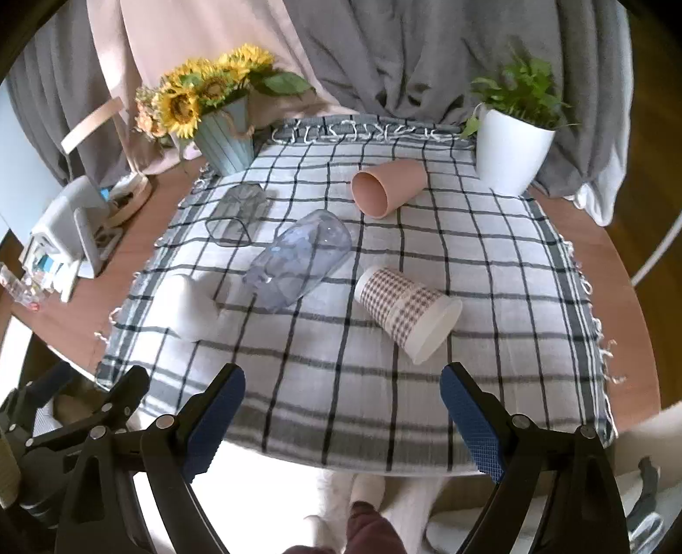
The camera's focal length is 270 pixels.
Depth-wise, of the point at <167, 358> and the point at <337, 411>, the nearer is the point at <337, 411>.
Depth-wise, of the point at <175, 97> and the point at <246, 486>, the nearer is the point at <175, 97>.
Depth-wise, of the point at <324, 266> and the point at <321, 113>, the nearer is the point at <324, 266>.
